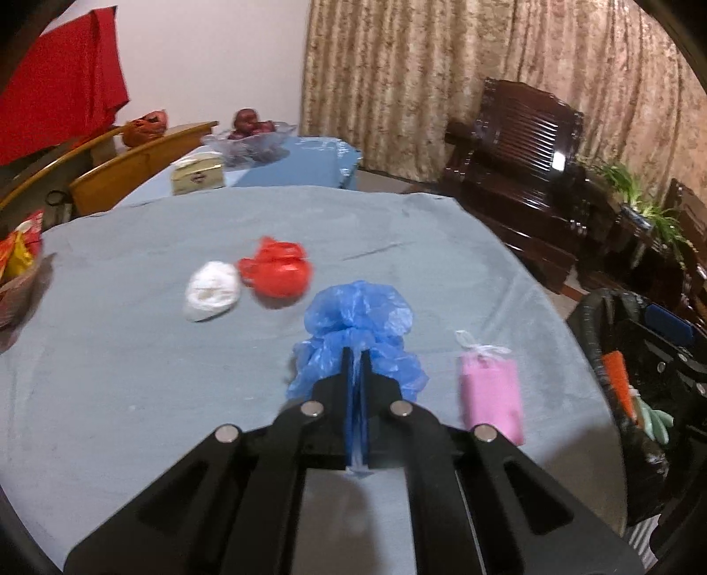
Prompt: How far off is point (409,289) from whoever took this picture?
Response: 0.289 m.

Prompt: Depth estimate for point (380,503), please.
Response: 0.135 m.

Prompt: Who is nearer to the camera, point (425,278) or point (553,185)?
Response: Point (425,278).

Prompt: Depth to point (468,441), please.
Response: 0.065 m.

